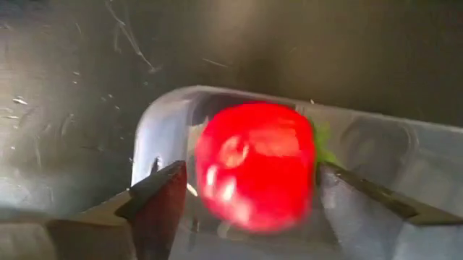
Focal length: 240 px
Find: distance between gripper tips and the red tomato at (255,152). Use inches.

approx. 0.6 in

